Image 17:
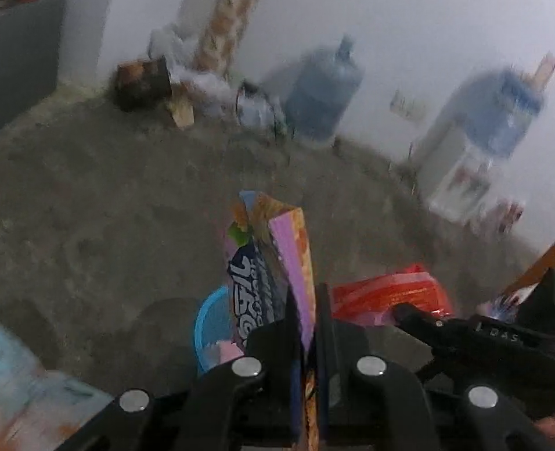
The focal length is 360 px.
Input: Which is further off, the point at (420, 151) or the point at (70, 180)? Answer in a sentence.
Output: It would be the point at (420, 151).
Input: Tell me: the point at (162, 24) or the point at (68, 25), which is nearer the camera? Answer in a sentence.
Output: It looks like the point at (68, 25) is nearer.
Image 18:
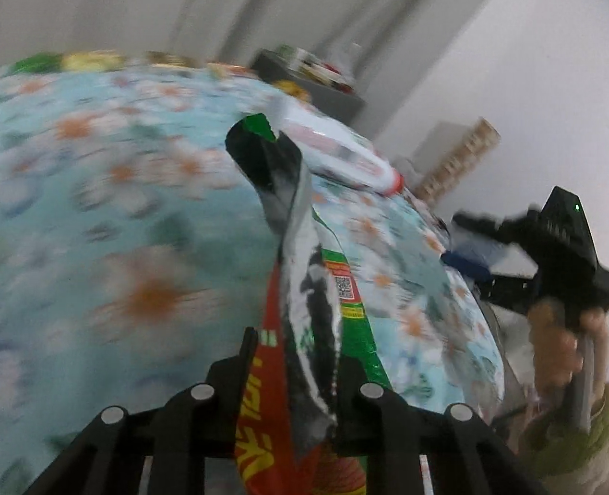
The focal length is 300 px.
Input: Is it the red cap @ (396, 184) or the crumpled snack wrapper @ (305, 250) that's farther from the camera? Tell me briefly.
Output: The red cap, by depth.
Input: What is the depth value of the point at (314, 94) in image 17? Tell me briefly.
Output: 1.45 meters or so.
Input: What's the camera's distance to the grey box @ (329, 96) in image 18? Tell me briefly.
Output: Roughly 1.20 meters from the viewpoint.
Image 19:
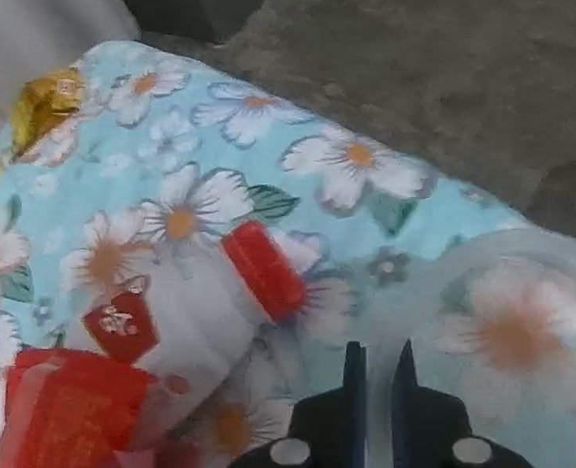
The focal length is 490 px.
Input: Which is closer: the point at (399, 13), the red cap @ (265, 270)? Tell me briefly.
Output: The red cap @ (265, 270), by the look of it.
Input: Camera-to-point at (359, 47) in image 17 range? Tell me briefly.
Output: Roughly 1.44 meters.
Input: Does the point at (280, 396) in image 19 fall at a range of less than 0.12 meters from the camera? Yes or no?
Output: No
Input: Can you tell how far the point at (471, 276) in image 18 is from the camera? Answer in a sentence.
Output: It's 0.26 meters away.
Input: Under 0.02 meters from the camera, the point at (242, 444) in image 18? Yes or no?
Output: No
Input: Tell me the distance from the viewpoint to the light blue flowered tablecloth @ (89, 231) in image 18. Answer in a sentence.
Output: The camera is 0.12 meters from the light blue flowered tablecloth @ (89, 231) in image 18.
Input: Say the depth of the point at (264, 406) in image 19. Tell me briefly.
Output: Roughly 0.15 meters.
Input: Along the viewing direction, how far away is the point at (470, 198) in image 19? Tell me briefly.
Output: About 0.18 meters from the camera.
